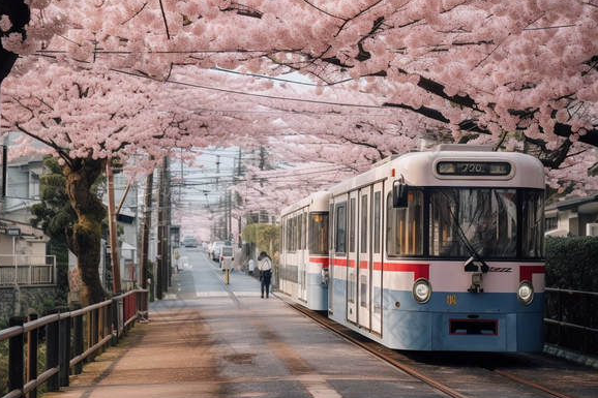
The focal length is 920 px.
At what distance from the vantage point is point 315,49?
13.2m

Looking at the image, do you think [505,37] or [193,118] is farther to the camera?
[193,118]

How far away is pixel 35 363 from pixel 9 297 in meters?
28.2

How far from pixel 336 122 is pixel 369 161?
16.6 ft

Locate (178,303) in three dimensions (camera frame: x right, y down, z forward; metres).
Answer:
(-4.81, 4.17, 36.49)

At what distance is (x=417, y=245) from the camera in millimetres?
13296

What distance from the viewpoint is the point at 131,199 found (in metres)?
68.8

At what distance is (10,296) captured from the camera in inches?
1427

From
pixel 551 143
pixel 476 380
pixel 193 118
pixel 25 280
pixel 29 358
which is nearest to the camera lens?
pixel 29 358

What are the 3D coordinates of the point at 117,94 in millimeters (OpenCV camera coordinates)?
(-4514, -2598, 22715)

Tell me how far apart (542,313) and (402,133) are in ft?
51.8

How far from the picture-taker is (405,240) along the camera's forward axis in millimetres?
13442

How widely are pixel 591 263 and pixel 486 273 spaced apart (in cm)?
230

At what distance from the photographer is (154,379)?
39.5 ft

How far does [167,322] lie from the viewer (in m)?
25.1

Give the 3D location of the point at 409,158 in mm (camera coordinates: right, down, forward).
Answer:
(1605, -588, 13386)

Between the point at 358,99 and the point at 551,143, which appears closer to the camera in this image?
the point at 551,143

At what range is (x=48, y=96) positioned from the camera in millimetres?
22497

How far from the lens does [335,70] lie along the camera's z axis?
1712 cm

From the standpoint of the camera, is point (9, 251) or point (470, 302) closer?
point (470, 302)

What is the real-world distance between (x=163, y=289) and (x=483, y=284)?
3559cm

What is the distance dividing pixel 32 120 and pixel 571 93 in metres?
14.1

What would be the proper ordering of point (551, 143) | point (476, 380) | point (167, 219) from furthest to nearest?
point (167, 219), point (551, 143), point (476, 380)
